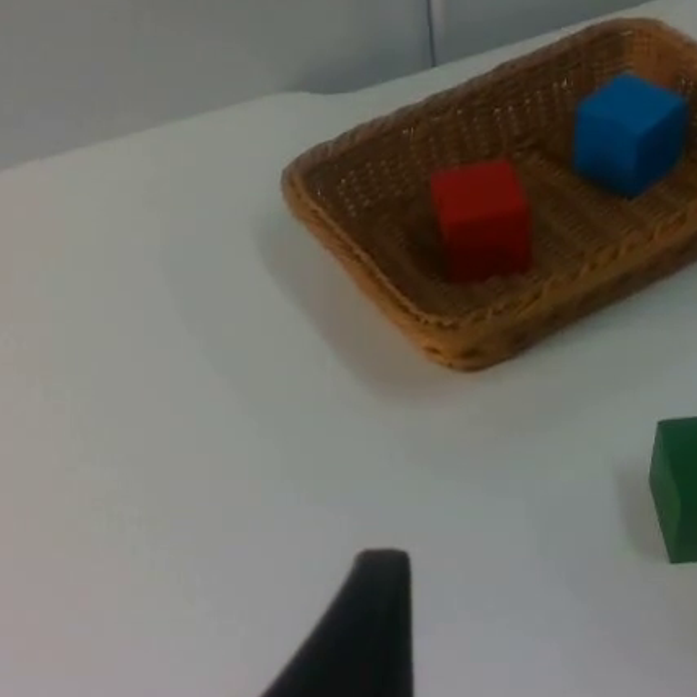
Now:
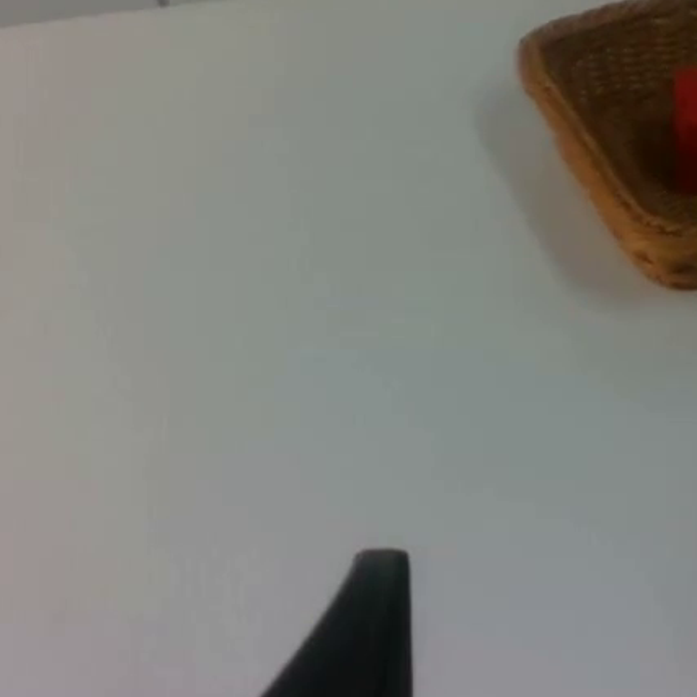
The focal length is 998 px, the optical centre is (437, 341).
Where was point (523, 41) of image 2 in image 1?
[285, 172]
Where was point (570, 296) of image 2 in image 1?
[375, 398]
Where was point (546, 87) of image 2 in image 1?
[313, 211]
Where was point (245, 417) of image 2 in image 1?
[75, 588]
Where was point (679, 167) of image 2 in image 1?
[450, 260]
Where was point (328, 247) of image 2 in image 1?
[134, 398]
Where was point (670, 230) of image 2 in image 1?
[447, 324]
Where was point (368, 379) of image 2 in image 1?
[194, 521]
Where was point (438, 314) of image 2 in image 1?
[253, 442]
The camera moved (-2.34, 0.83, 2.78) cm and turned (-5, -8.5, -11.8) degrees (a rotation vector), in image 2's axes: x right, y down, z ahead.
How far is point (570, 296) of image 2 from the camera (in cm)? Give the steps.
In image 1: (375, 398)
Lens distortion: small
Without the rotation = (375, 398) rotated by (5, 8.5, 11.8) degrees = (521, 313)
Parallax in x = 521 - 570 = -49 px
Pixels from centre = 521 - 437 = 84 px
Depth = (focal length * move right - pixels from centre * move ahead) / parallax = (998 * (-2.34) - 84 * 2.78) / (-49) = (-2335.32 - 233.52) / (-49) = -2568.84 / (-49) = 52.4 cm
